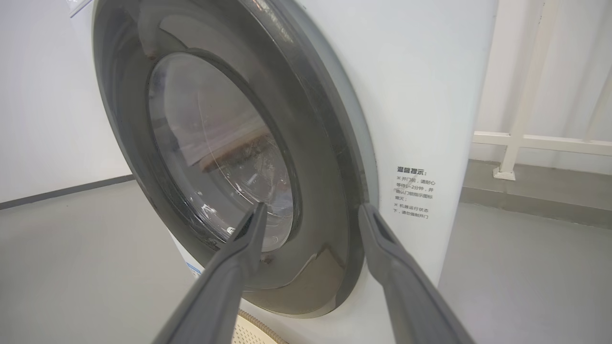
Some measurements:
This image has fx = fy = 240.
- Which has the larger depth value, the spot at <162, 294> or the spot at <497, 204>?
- the spot at <497, 204>
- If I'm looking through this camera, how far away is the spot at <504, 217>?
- 82.8 cm
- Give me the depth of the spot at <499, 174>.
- 92.7 cm
